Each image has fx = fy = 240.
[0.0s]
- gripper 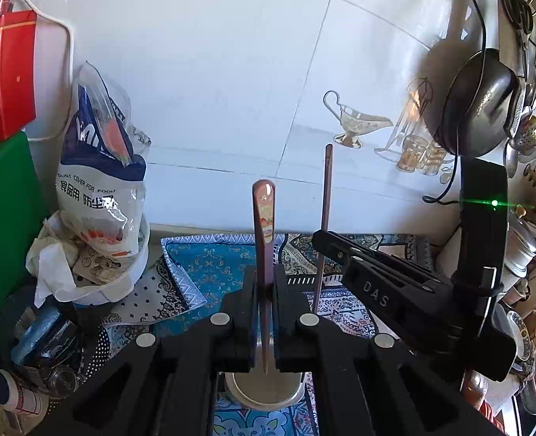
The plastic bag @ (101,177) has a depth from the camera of 216 millimetres.
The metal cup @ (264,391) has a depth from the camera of 221 millimetres.
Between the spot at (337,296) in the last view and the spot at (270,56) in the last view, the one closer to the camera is the spot at (270,56) in the last view.
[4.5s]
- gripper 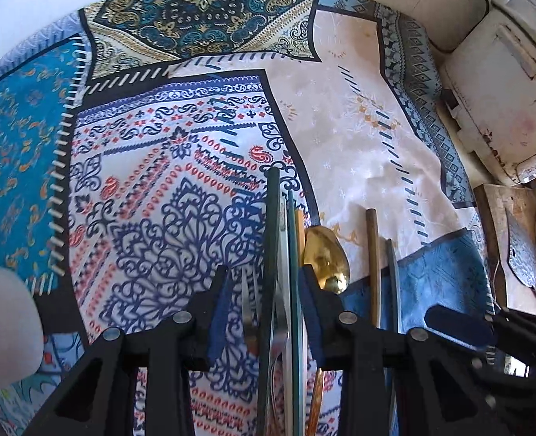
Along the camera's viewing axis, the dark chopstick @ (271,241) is 146 millimetres out.
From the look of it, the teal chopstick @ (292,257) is 146 millimetres from the camera.
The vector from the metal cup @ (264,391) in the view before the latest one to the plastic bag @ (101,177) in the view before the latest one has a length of 297 millimetres.
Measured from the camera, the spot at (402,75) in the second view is 237 millimetres away.
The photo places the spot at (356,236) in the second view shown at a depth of 169 millimetres.
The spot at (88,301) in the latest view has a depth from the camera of 115 millimetres.
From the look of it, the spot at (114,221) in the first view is 252 millimetres from the camera.
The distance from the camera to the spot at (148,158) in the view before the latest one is 331 millimetres.
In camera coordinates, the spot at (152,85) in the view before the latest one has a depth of 259 millimetres.
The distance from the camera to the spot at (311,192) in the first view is 420 millimetres.
